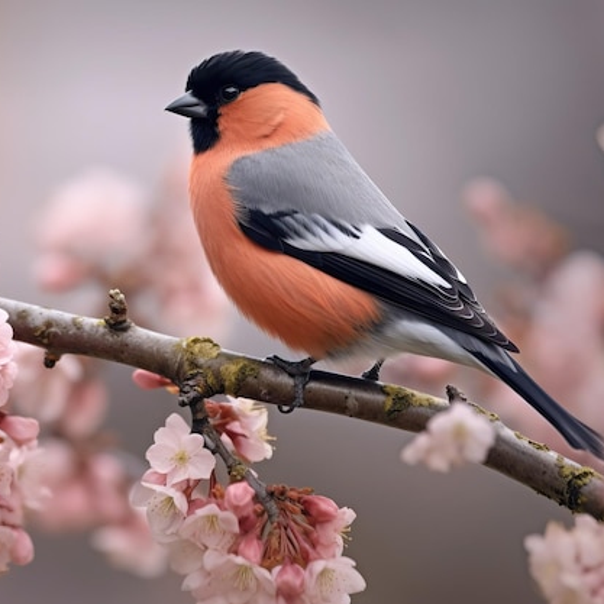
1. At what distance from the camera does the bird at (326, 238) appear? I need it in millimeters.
That's 449 millimeters.
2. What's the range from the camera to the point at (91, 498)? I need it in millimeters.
About 511 millimeters from the camera.
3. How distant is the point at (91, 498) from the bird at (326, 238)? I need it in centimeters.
About 11.9 centimeters, straight-line.
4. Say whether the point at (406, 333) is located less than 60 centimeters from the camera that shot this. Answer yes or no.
yes
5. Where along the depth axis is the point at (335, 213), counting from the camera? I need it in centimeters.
Maybe 45.5 centimeters.
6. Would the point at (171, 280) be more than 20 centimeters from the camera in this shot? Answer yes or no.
yes
